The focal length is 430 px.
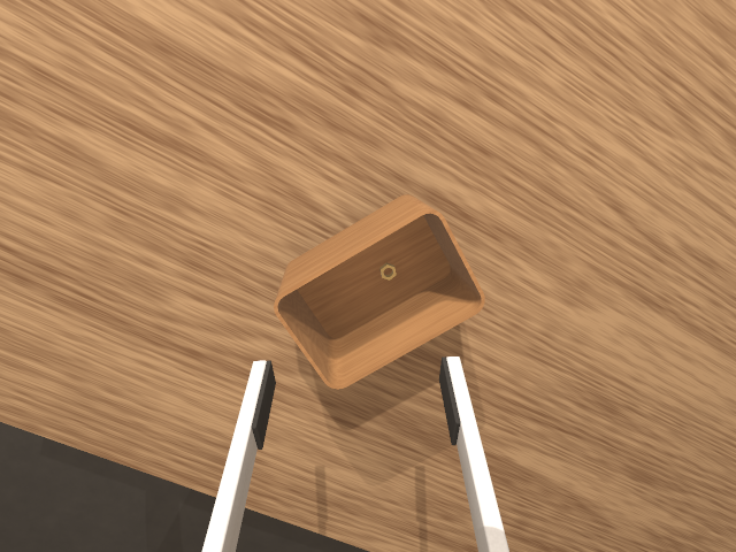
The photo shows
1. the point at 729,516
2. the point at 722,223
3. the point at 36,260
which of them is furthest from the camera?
the point at 729,516

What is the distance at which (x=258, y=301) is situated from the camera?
11.27 inches

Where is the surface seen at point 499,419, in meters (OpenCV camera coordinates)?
(0.103, 0.112, 0.333)

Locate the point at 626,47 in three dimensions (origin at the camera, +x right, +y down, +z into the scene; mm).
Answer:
(157, -139, 259)

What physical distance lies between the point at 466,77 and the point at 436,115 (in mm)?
28

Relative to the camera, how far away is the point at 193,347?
292 millimetres

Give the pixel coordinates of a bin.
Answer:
(369,306)

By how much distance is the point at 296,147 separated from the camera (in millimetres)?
259

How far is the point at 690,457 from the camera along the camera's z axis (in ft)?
1.189

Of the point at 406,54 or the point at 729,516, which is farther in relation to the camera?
the point at 729,516

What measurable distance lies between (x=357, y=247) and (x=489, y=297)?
12.7 cm

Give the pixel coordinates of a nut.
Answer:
(388, 276)

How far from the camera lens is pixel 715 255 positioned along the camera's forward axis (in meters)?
0.307

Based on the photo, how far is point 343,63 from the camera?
248mm

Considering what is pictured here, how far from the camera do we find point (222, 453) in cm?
31.9

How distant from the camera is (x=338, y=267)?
0.281 m

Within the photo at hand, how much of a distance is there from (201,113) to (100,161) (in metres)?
0.067

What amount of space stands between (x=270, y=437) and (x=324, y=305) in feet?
0.376

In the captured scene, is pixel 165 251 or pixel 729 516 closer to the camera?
pixel 165 251
